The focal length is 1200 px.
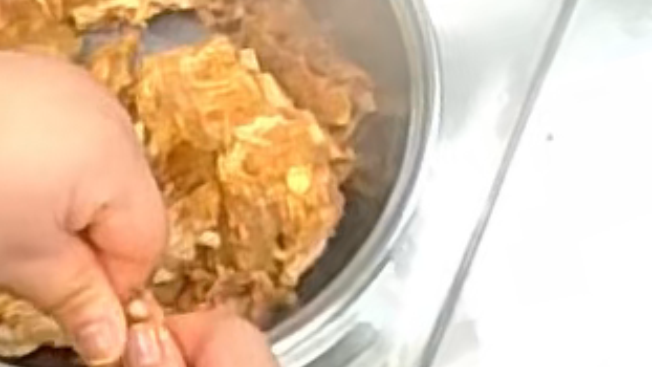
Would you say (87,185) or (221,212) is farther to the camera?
(221,212)

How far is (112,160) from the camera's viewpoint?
38.9 centimetres

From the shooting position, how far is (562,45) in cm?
67.2

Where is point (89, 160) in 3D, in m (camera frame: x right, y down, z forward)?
(-0.077, -0.007, 0.385)

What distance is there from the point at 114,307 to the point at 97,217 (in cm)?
3.5

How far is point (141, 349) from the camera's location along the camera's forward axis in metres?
0.419

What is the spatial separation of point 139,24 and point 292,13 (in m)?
0.091

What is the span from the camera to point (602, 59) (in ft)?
2.176

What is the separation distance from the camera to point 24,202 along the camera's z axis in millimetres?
378

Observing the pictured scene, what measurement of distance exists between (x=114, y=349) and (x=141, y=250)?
35 millimetres

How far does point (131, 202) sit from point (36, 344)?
0.659 ft

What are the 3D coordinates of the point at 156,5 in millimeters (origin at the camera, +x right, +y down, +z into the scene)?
(-96, -101, 669)

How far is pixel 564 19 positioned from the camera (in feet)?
2.252

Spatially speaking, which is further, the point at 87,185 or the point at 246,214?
the point at 246,214

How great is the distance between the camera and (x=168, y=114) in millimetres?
610

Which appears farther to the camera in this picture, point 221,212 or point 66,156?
point 221,212

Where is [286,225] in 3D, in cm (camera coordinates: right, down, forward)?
(-2.0, 2.1, 59.5)

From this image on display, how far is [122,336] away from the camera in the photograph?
41.6cm

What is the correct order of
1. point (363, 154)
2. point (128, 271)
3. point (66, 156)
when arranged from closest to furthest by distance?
point (66, 156)
point (128, 271)
point (363, 154)

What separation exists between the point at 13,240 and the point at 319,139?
25.5 cm

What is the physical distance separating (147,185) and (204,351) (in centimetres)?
6.2

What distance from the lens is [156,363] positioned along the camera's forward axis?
1.359ft

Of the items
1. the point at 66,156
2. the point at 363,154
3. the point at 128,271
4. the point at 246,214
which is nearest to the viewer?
the point at 66,156
